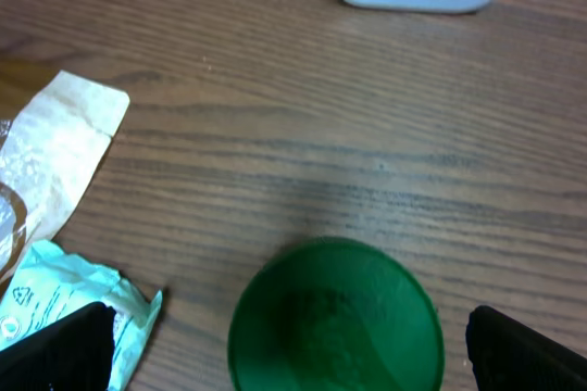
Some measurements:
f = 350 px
Input: Can you tell me whether the green lid or the teal packet is farther from the gripper's fingertips?
a. the teal packet
b. the green lid
Output: a.
Input: In relation to the green lid, is the brown pouch right or left in the image?
a. right
b. left
Output: b.
Input: If the brown pouch is the reference, is the green lid closer to the camera or farther away?
a. closer
b. farther
Output: a.
Input: is the teal packet down or up from the brown pouch in the photo? choose one
a. down
b. up
Output: a.
